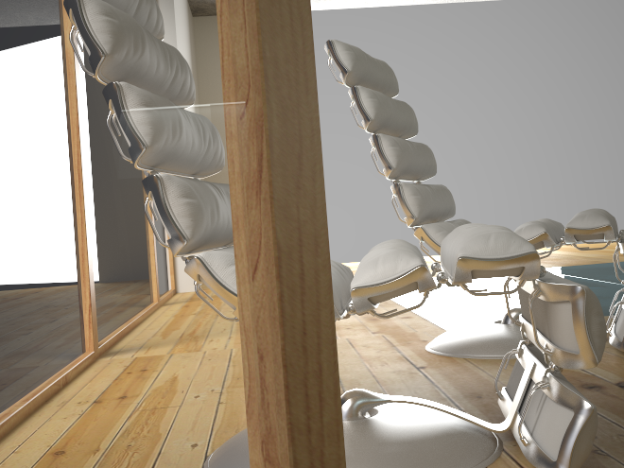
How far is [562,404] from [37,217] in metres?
0.92

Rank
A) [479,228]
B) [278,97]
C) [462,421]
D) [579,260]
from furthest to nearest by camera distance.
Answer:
[579,260] > [462,421] > [479,228] > [278,97]

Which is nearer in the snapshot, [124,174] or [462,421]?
[124,174]

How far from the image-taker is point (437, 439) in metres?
1.43

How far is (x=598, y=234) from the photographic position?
7.44 ft

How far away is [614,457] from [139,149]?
104 centimetres

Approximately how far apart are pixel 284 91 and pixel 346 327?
2.54 metres

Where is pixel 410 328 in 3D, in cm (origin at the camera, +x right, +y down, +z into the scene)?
(37, 35, 313)

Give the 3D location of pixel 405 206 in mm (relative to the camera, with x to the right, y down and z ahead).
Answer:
(271, -80, 2433)

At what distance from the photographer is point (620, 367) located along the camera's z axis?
2110 mm

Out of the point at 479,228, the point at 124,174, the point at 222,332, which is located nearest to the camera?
the point at 124,174

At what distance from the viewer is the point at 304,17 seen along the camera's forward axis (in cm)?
85

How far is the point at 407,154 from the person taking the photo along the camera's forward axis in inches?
99.4

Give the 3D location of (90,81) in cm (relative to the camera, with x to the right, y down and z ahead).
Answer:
(-18, -12, 67)

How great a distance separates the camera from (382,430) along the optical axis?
1453 millimetres

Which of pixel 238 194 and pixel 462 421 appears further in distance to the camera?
pixel 462 421

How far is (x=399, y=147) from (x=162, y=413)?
1.86 meters

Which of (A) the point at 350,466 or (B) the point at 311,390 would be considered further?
(A) the point at 350,466

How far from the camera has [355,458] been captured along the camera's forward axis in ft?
4.47

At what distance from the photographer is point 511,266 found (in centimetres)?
126

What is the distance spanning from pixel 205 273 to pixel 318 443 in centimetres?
21

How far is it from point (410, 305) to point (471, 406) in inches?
81.0

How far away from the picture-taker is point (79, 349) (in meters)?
0.65
